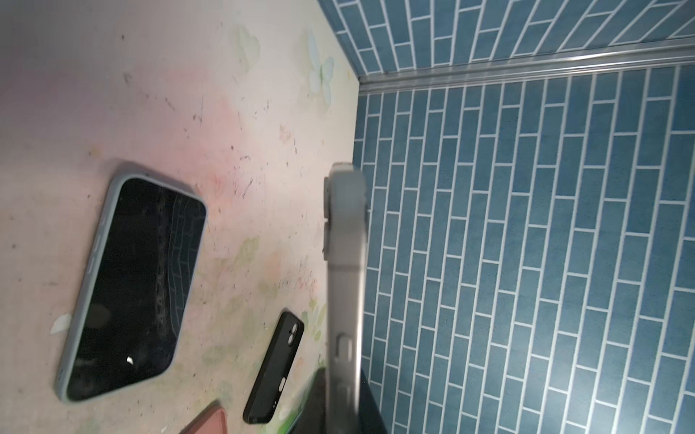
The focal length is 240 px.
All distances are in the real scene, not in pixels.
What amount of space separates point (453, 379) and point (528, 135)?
58.5cm

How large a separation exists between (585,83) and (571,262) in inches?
13.87

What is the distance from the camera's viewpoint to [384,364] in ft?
2.314

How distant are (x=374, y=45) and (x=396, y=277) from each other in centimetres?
52.7

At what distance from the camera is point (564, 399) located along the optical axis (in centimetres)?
55.1

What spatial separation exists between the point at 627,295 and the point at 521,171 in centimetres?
31.2

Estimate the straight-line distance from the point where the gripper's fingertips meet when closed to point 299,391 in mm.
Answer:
467

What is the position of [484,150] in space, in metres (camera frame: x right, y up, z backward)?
(0.352, 0.193, -0.585)

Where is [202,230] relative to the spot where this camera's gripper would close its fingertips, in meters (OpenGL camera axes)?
(-0.127, 0.056, -0.137)

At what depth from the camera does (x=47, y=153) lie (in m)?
0.142

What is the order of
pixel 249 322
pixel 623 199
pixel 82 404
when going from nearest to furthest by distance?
1. pixel 82 404
2. pixel 249 322
3. pixel 623 199

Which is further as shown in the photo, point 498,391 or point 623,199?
point 498,391

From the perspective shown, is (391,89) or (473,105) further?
(391,89)

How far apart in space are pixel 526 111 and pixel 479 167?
0.143m

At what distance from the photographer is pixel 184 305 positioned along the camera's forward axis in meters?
0.225

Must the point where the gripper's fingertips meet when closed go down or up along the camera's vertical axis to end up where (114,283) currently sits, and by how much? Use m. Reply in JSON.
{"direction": "up", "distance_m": 0.021}

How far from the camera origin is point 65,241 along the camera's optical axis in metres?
0.153

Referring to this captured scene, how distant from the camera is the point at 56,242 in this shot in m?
0.150

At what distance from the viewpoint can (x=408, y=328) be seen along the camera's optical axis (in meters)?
0.674

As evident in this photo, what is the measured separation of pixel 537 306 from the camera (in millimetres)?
560

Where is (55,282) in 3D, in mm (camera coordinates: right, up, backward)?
(-176, -26, -152)

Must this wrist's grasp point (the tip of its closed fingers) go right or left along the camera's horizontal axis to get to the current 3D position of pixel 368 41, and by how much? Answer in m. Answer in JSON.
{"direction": "right", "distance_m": 0.065}

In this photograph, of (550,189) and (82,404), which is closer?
(82,404)

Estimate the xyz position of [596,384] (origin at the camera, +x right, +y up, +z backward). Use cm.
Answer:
(56.4, -29.7, -52.8)

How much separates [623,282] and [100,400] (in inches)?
32.78

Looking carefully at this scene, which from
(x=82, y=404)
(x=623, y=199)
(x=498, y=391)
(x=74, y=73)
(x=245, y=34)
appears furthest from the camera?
(x=498, y=391)

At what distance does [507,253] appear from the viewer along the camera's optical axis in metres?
0.577
